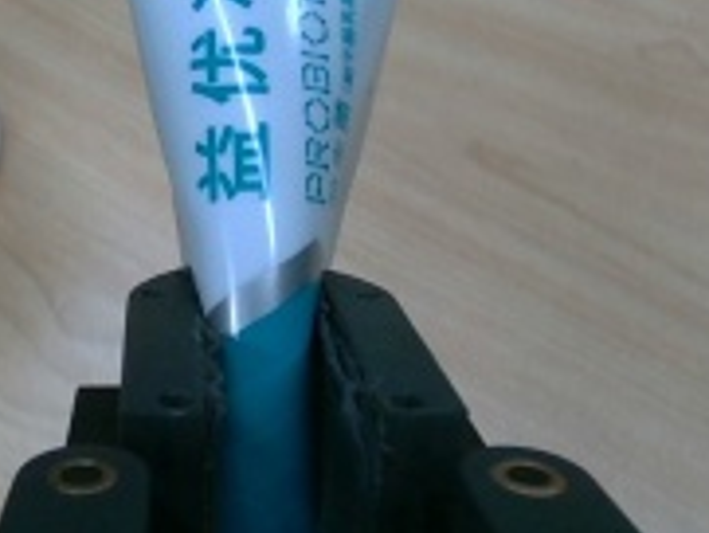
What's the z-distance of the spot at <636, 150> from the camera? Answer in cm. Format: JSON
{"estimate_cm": 26.6}
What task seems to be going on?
The gripper seems to be picking up or moving a tube above a wooden surface.
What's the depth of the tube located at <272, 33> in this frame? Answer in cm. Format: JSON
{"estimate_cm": 9.1}
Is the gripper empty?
No, it's holding something.
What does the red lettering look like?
The lettering is teal, not red.
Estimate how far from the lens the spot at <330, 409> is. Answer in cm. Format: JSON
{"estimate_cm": 8.9}
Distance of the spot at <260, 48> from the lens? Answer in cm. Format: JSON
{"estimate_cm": 9.1}
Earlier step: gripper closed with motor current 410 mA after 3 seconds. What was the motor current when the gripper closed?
410 mA
